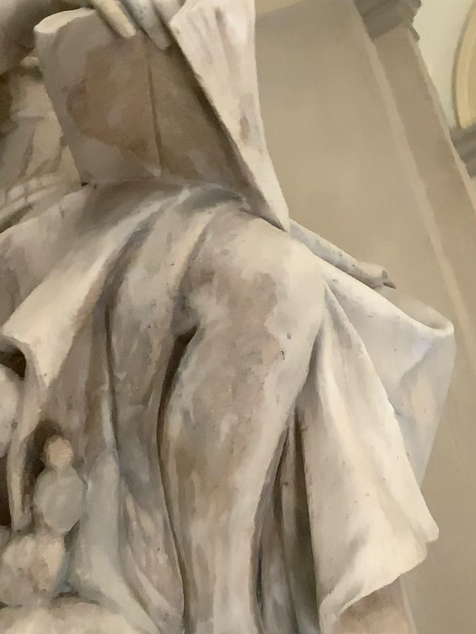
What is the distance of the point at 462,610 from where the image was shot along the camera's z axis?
2853 millimetres

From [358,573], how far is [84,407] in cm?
62

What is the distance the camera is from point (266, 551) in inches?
65.1

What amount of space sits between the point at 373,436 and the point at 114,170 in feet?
2.59

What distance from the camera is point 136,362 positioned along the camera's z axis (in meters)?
1.49

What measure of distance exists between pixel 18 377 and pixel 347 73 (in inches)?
122

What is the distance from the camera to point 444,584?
2915 mm

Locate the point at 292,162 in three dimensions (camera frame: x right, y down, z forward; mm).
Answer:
(262, -750, 3918)

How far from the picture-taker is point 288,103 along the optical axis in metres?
4.04

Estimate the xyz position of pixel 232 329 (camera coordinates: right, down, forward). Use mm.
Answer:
(-10, 23, 1439)

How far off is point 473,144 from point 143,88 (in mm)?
2689

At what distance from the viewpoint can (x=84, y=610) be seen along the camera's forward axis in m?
1.43

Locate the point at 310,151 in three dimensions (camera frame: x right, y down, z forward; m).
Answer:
(0.35, -0.80, 3.90)

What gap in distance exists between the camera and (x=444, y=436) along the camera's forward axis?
3.12m

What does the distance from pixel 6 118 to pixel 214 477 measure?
131 cm

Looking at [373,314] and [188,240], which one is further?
[373,314]

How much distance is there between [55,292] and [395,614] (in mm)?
879

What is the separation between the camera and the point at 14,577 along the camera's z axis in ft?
4.64

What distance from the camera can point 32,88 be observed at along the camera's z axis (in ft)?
7.37
